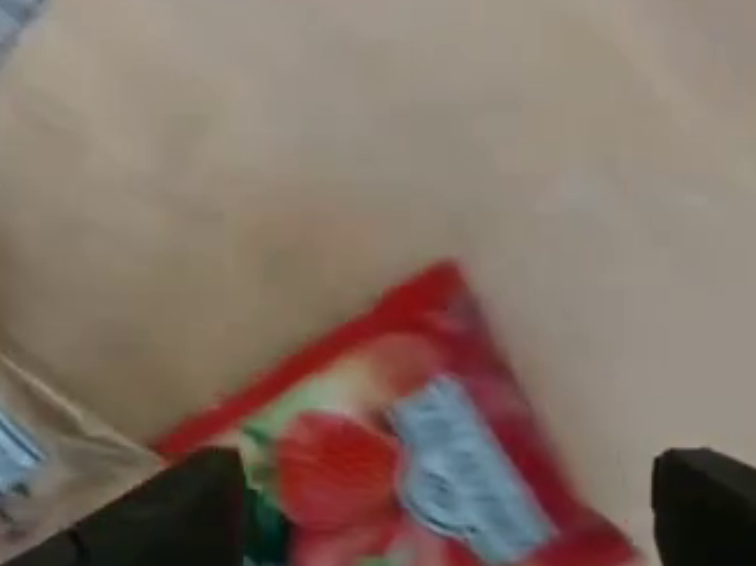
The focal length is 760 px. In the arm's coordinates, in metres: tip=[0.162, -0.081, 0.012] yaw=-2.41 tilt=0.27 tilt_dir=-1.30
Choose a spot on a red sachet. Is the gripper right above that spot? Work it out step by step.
Red sachet: at (386, 492)
Going straight down, the gripper lands at: (430, 432)
Offset right in the image ≈ -0.007 m
Offset up in the image ≈ -0.010 m
Image right, in the arm's axes = (cos(yaw), sin(yaw)) = (cos(-2.41), sin(-2.41)) = (-0.744, -0.668)
Image up, in the arm's axes = (-sin(yaw), cos(yaw)) = (0.668, -0.744)
Move = offset right × image right + offset up × image up = -0.007 × (-0.744, -0.668) + (-0.010) × (0.668, -0.744) = (-0.001, 0.012) m
Goal = tip + move = (0.162, -0.081) + (-0.001, 0.012) = (0.161, -0.069) m
Distance to move = √((-0.001)² + 0.012²) = 0.012 m
Lined up (within 0.02 m)? 0.012 < 0.02, so yes
